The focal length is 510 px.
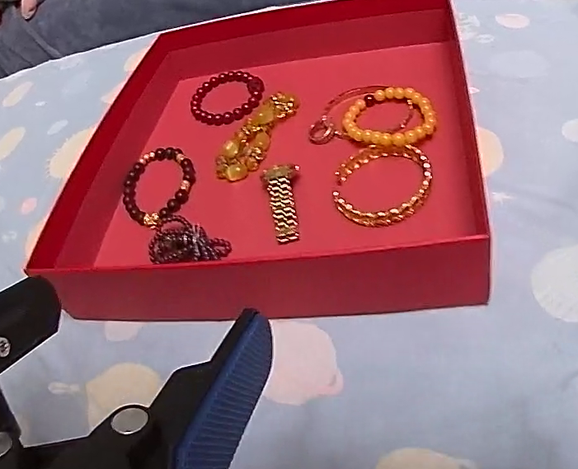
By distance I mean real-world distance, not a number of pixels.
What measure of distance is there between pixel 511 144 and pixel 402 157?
0.067m

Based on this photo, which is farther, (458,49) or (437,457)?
(458,49)

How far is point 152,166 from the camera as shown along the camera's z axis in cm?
36.5

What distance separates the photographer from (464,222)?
0.825 ft

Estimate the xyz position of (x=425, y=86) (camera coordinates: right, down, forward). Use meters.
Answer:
(0.092, -0.103, 0.336)

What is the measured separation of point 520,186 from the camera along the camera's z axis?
0.257m

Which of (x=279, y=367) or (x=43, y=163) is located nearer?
(x=279, y=367)

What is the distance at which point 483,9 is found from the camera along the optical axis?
0.391 m

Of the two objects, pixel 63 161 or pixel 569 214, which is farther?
pixel 63 161

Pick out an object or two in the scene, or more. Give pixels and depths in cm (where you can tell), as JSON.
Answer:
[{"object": "amber chain", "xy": [257, 147]}, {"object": "shallow red box", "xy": [265, 291], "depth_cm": 23.0}, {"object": "gold watch", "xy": [284, 204], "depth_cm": 28.9}, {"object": "gold bangle", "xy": [382, 188]}, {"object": "orange bead bracelet", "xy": [391, 118]}, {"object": "dark red bead bracelet", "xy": [228, 99]}]

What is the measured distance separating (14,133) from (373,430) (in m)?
0.480

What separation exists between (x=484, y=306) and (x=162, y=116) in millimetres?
296

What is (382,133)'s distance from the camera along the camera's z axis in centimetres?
29.8

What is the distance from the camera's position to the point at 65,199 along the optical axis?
0.295 meters

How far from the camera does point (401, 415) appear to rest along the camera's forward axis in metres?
0.201

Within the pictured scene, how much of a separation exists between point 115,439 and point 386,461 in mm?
142

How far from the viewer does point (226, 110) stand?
38.5 cm

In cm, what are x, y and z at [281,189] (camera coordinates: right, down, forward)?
(-0.4, -2.6, 29.4)
